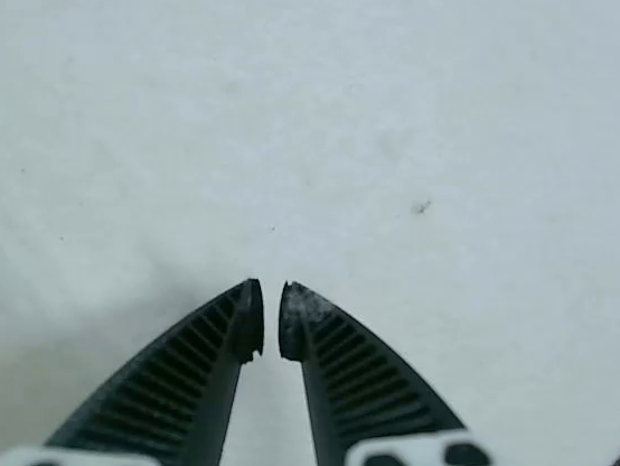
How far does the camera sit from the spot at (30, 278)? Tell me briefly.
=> Roughly 14.3 centimetres from the viewpoint.
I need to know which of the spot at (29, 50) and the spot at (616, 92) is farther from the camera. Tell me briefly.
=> Looks like the spot at (616, 92).
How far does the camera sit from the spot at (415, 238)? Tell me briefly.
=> Its depth is about 17.9 centimetres.
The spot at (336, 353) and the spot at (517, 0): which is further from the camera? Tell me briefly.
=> The spot at (517, 0) is deeper.
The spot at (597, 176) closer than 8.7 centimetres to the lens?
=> no
